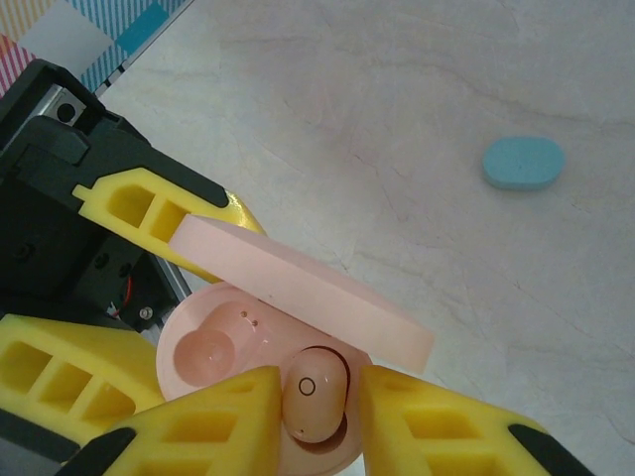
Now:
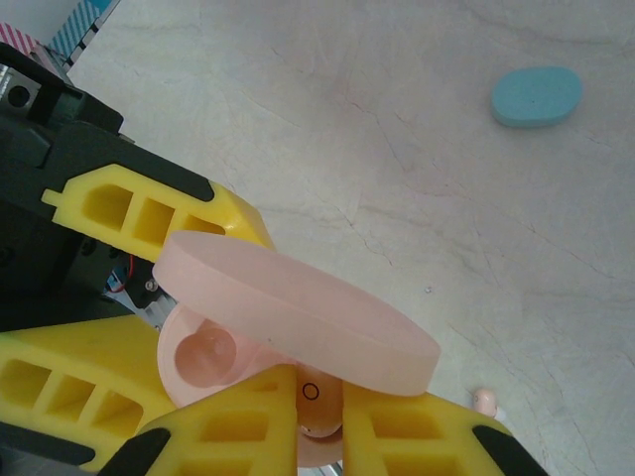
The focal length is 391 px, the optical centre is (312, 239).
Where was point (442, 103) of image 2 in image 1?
[437, 162]
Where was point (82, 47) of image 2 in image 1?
[108, 84]
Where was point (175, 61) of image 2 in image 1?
[192, 104]
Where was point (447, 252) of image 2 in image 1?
[436, 301]
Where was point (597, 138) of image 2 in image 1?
[579, 204]
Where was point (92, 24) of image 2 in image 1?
[120, 65]
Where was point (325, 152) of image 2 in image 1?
[326, 198]
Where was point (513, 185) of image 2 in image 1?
[500, 243]
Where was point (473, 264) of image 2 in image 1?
[461, 315]
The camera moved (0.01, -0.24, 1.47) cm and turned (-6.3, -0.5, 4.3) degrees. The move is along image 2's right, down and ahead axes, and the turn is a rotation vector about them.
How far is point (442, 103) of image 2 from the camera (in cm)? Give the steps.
In image 1: (437, 162)
Lens distortion: small
Corrected for the turn = (437, 162) rotated by (6.3, 0.5, -4.3) degrees = (437, 106)
Shift in x = 437 - 442 = -5 px, too small to triangulate
Depth by eye: about 33.6 cm
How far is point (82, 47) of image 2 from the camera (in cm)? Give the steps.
In image 1: (108, 84)
Lens distortion: small
Corrected for the turn = (108, 84) rotated by (6.3, 0.5, -4.3) degrees = (89, 49)
Shift in x = 89 - 82 = 7 px, too small to triangulate
Depth by eye: about 53.7 cm
